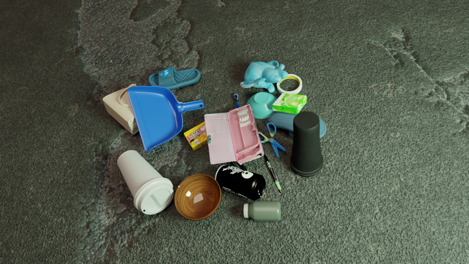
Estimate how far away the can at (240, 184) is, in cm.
104.6
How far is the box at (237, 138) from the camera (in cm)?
113.8
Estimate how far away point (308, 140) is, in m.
0.966
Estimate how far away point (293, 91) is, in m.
1.261
